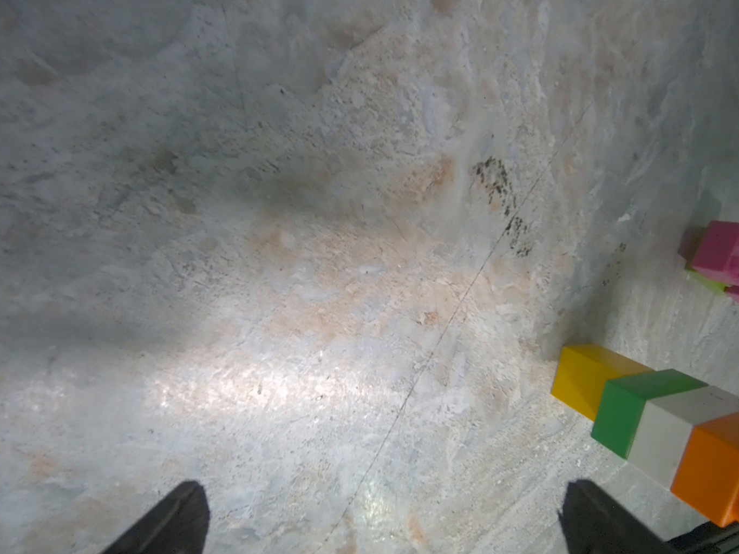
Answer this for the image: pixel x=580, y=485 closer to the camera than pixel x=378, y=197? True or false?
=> true
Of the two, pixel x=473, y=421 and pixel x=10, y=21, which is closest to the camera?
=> pixel x=10, y=21
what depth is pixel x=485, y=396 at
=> roughly 20.3 centimeters
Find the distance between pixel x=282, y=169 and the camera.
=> roughly 13.1 centimeters
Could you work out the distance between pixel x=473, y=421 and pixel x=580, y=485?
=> roughly 12.2 centimeters
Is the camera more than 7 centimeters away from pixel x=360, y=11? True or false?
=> true
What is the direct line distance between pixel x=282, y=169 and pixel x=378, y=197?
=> roughly 3.9 centimeters
